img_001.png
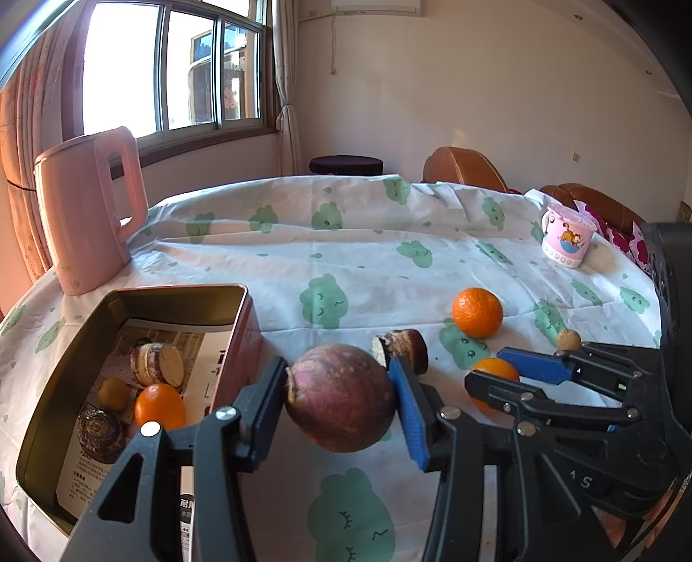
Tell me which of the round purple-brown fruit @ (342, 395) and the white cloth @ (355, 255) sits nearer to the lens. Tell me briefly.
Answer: Should be the round purple-brown fruit.
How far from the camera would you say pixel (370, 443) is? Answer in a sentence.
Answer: It's about 3.6 inches away.
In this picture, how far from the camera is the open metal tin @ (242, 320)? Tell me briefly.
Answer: Looks like 6.2 inches.
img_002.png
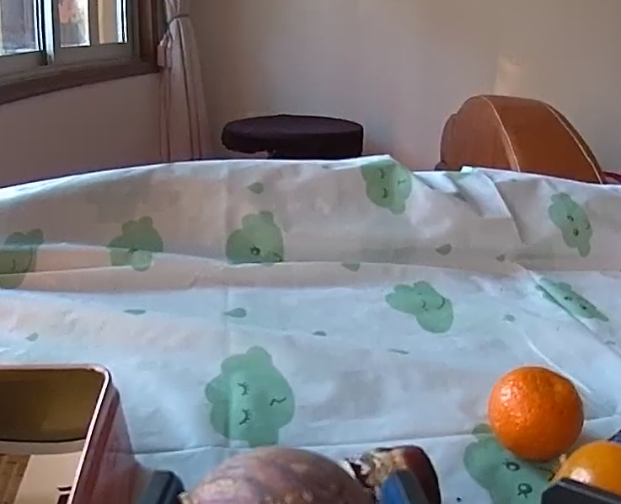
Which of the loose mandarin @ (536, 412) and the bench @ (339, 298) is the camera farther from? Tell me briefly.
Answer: the bench
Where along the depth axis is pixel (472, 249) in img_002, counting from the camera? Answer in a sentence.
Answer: It's roughly 16.0 inches from the lens.
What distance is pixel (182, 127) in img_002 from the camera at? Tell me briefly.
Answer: Somewhere near 89.4 inches.
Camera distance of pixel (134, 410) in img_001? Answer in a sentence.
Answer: I'd say 5.3 inches.
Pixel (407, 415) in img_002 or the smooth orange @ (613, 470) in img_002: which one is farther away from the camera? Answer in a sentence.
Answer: The farther one is pixel (407, 415) in img_002.
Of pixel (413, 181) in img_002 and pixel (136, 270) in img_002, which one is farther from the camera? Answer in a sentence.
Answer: That would be pixel (413, 181) in img_002.
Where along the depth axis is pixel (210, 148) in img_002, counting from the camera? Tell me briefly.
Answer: Roughly 94.1 inches from the viewpoint.
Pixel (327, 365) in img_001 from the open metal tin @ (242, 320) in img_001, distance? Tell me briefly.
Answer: Around 3.3 inches, point to point.
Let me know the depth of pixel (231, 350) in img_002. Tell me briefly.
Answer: Close to 10.8 inches.
